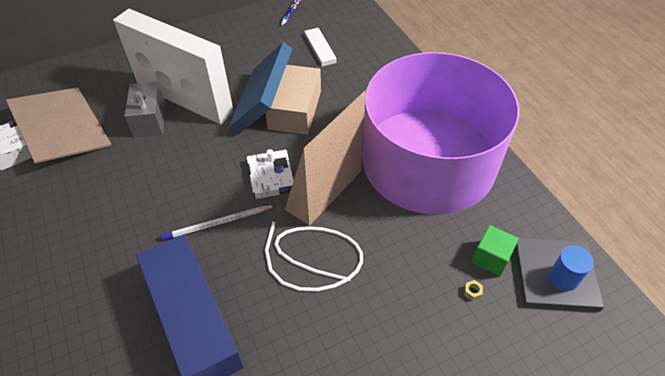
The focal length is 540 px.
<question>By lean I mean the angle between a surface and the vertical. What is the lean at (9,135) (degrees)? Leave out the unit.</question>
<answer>90</answer>
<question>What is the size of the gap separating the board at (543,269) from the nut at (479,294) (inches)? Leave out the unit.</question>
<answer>2</answer>
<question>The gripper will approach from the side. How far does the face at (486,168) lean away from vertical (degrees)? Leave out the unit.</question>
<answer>0</answer>
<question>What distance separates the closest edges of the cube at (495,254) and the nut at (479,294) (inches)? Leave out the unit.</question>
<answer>1</answer>
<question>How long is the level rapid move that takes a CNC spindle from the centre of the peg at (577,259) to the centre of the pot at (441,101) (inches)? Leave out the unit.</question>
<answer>9</answer>
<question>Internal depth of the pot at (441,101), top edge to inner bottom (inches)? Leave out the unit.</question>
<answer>4</answer>
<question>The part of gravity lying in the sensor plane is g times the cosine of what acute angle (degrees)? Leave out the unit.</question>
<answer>53</answer>
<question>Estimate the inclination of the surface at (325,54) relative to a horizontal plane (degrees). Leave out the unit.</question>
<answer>0</answer>
